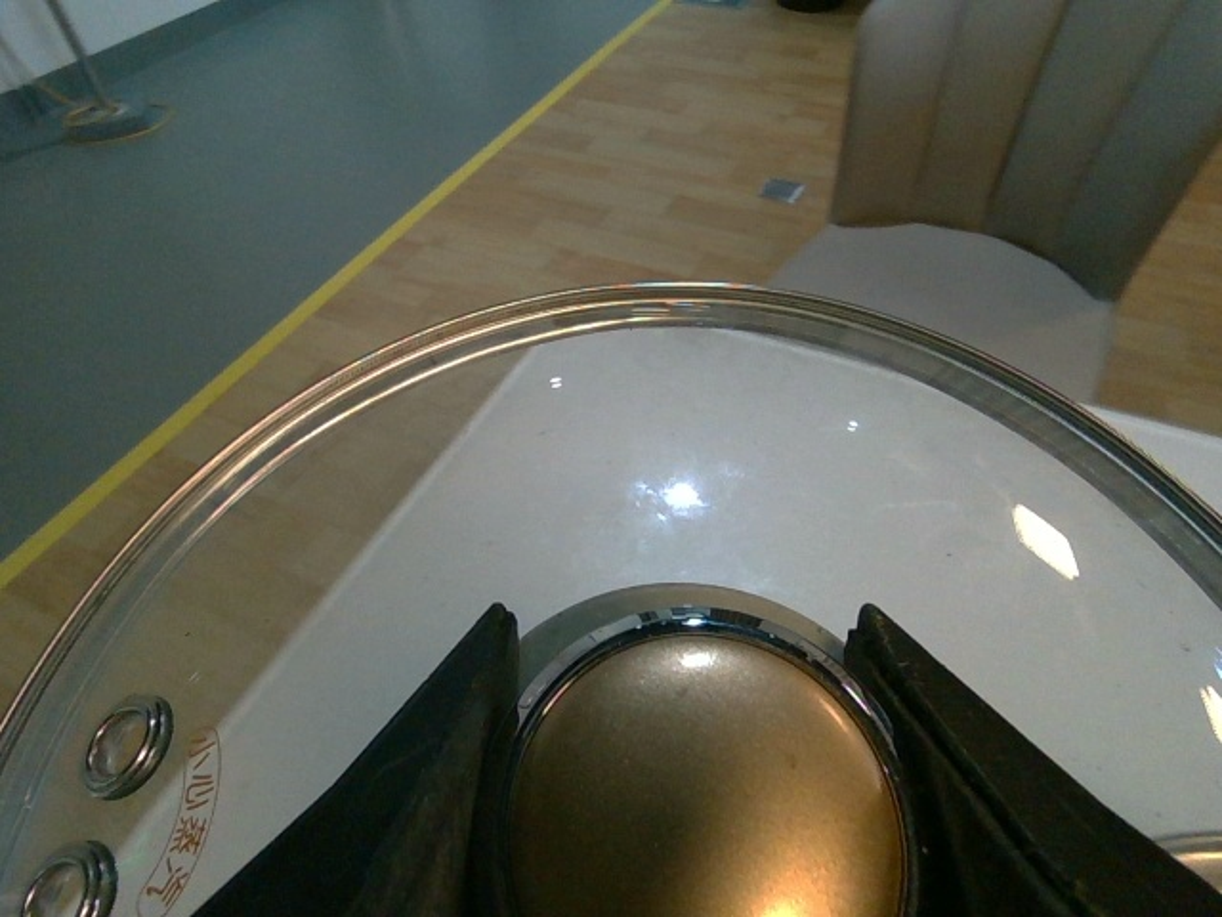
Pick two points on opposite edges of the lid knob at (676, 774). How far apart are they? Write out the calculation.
True size ≈ 3.7 cm
Edges: (516, 774), (888, 774)
Size in pixels = 888 - 516 = 372 px
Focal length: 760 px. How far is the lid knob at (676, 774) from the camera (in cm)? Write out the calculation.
Depth = focal length × true size / size in pixels = 760 × 3.7 / 372 = 7.6 cm
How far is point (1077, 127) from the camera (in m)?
1.066
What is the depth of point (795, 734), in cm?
7.8
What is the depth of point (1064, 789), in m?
0.067
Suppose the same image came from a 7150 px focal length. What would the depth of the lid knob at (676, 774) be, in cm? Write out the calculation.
Depth = focal length × true size / size in pixels = 7150 × 3.7 / 372 = 71.1 cm
